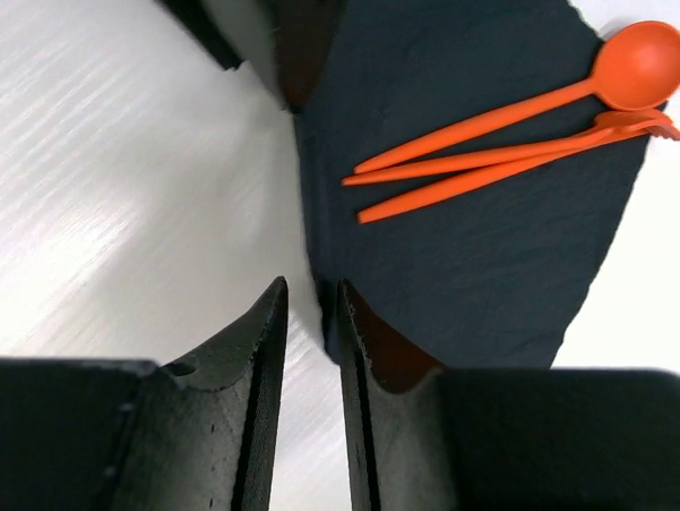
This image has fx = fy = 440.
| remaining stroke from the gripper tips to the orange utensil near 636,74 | 4.8 inches |
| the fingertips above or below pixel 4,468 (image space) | Above |
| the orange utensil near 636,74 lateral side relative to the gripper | Right |
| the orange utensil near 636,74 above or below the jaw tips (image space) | Above |
